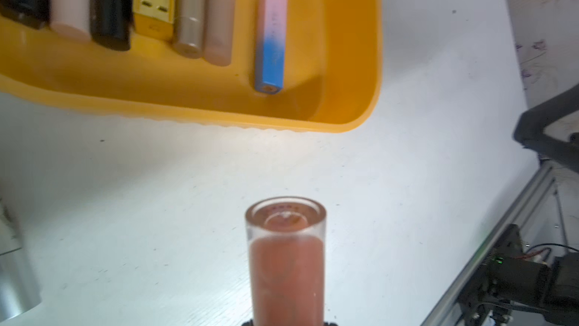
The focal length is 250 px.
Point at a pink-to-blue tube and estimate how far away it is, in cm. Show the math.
Pixel: (271, 38)
Edge pixels: (256, 37), (285, 38)
Apparent span = sqrt((285 - 256)^2 + (38 - 37)^2) = 29 px
Physical span: about 2.4 cm
Distance from the camera = focal length * physical span / apparent span = 250 * 2.4 / 29 = 20.7 cm
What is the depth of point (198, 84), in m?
0.194
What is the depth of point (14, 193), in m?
0.146
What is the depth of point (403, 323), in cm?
31.9
